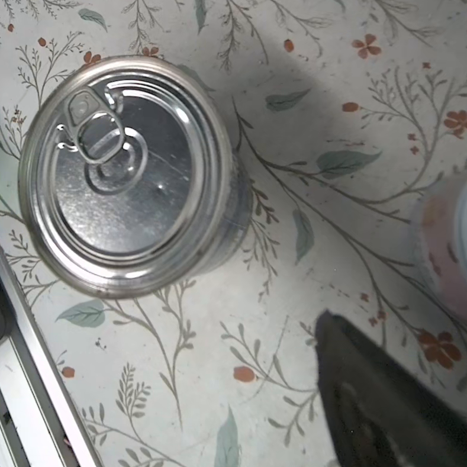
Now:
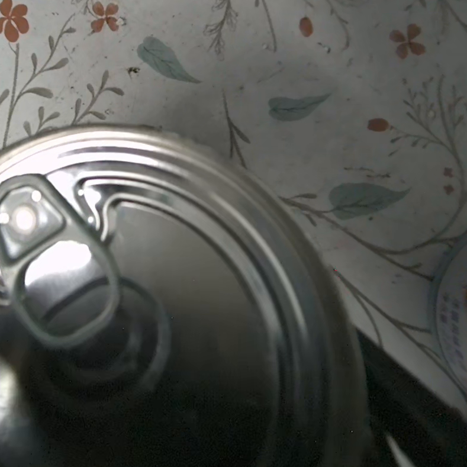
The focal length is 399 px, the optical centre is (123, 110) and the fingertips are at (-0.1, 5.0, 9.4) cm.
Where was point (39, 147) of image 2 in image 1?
[89, 72]
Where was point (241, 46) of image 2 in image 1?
[243, 63]
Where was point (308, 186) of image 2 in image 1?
[300, 155]
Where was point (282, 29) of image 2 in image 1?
[271, 49]
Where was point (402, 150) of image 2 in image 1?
[371, 124]
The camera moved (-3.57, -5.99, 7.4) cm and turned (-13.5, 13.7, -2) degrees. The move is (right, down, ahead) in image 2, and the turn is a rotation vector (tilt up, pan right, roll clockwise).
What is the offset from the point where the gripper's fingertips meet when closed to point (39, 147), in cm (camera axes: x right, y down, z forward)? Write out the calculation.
Same point in image 1: (89, 72)
Lens distortion: small
Without the rotation = (89, 72) rotated by (13.5, -13.7, 2) degrees = (-13, -35)
Shift in y = -35 - 147 = -182 px
Pixels from centre = -35 - 110 = -145 px
Depth = (focal length * move down - pixels from centre * move ahead) / shift = (399 * (-5.99) - (-145) * 7.4) / (-182) = (-2390.01 - (-1073)) / (-182) = -1317.01 / (-182) = 7.2 cm
Right of the camera = (x - centre x) * depth / focal length = (39 - 123) * 7.2 / 399 = -1.5 cm
Down from the camera = (y - centre y) * depth / focal length = (147 - 110) * 7.2 / 399 = 0.7 cm
From the fingertips = (right, down, depth) - fingertips = (-1.5, 0.7, 7.2) - (-0.1, 5.0, 9.4) = (-1.4, -4.3, -2.2) cm
Between the fingers? no
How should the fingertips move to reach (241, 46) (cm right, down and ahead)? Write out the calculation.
Same point in image 1: (243, 63)
Lens distortion: small
Without the rotation = (243, 63) rotated by (13.5, -13.7, 2) degrees = (151, -30)
Shift in x = 151 - 241 = -90 px
Pixels from centre = 151 - 123 = 28 px
Depth = (focal length * move right - pixels from centre * move ahead) / shift = (399 * (-3.57) - 28 * 7.4) / (-90) = (-1424.43 - 207.2) / (-90) = -1631.63 / (-90) = 18.1 cm
Right of the camera: about 5.4 cm
Down from the camera: about -2.7 cm
From the fingertips = (right, down, depth) - fingertips = (5.4, -2.7, 18.1) - (-0.1, 5.0, 9.4) = (5.5, -7.7, 8.7) cm
Between the fingers? no
